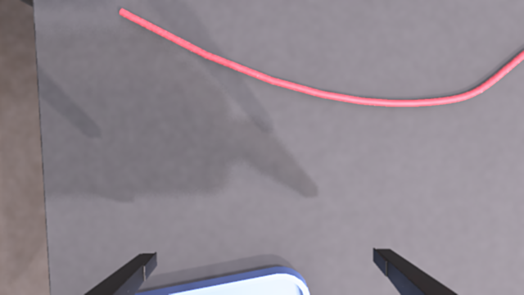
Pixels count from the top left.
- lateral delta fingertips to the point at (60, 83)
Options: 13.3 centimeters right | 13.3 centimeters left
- 13.3 centimeters left
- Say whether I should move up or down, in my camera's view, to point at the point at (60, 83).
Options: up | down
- up
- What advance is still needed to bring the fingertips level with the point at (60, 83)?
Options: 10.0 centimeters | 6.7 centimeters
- 6.7 centimeters
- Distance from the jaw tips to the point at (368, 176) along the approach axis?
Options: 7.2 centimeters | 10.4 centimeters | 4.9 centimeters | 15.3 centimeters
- 7.2 centimeters
